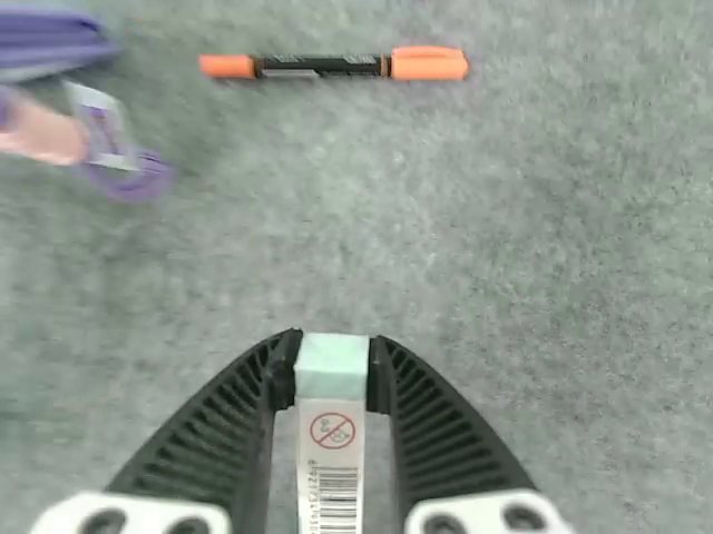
nearest pick (the pen at x=334, y=67, the green-and-white eraser at x=331, y=406): the green-and-white eraser
nearest pick (pixel x=269, y=350, pixel x=17, y=473): pixel x=269, y=350
depth of pixel x=316, y=313: 277 mm
